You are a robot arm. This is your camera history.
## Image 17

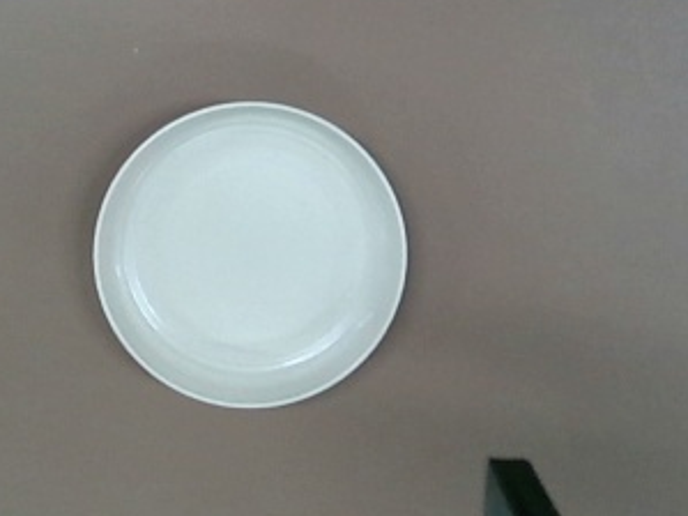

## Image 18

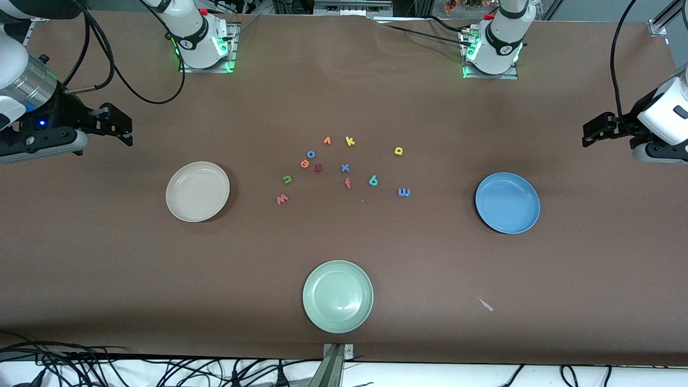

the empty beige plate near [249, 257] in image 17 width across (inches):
7.9
